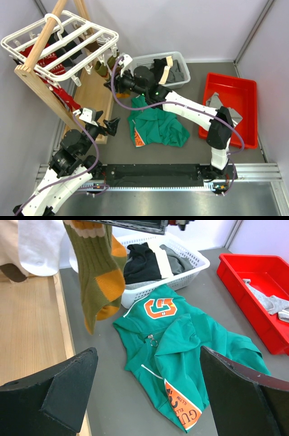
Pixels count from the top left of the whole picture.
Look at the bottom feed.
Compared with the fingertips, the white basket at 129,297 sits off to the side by 5.0 cm to the left.
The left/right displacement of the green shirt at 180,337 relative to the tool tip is 7.6 cm to the right.
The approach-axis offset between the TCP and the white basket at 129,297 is 28.7 cm.
